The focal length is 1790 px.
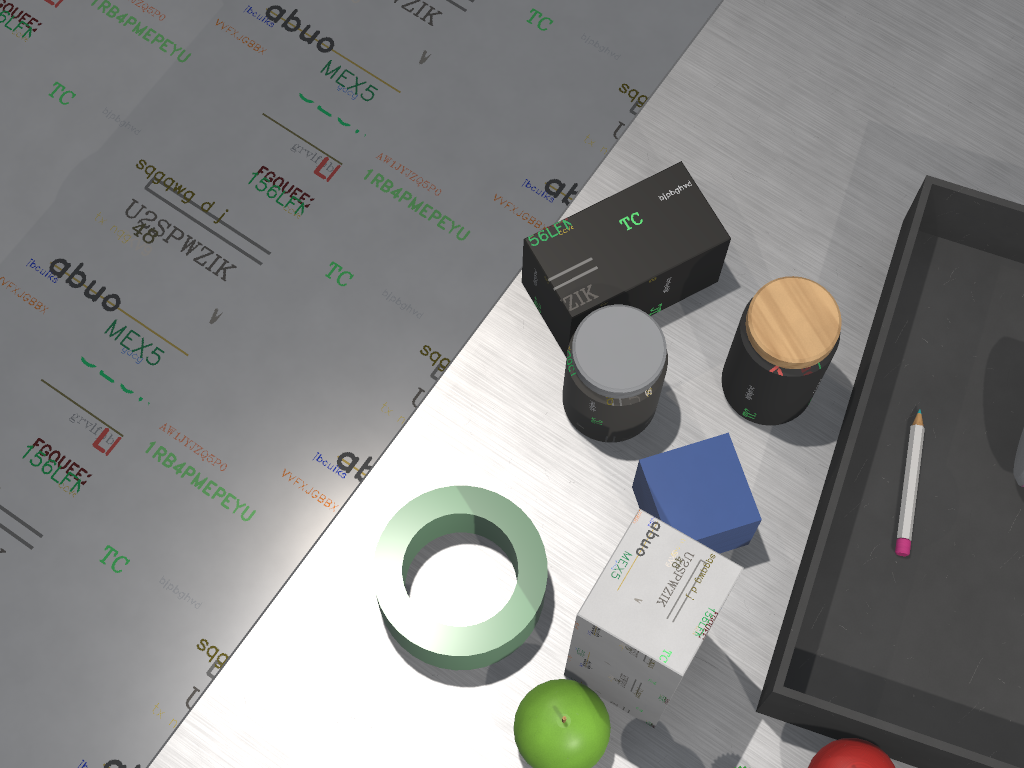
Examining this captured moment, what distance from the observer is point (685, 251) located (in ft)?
4.001

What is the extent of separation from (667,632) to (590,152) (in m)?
1.114

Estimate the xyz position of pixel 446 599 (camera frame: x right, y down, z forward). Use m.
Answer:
(-0.044, 0.146, 1.213)

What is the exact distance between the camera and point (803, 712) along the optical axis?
1.144 metres

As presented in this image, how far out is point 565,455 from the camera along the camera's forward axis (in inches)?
49.19

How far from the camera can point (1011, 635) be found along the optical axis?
1207 millimetres

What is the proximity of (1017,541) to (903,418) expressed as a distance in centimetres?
11.4

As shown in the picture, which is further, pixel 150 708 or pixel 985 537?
pixel 150 708

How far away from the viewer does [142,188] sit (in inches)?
80.12

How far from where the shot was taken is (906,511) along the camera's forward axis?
1226 mm

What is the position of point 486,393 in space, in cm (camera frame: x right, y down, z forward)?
(-1.8, 0.7, 126.4)

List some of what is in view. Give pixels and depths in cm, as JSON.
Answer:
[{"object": "block", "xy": [700, 493], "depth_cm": 117.6}, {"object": "box", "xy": [648, 616], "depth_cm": 102.4}]

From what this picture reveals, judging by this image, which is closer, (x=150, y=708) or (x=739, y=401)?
(x=739, y=401)

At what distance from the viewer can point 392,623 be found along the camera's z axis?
1.159 metres

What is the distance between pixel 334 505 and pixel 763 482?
0.762 m

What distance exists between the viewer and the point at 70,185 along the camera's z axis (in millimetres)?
2035

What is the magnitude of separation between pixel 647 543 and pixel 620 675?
0.352 feet
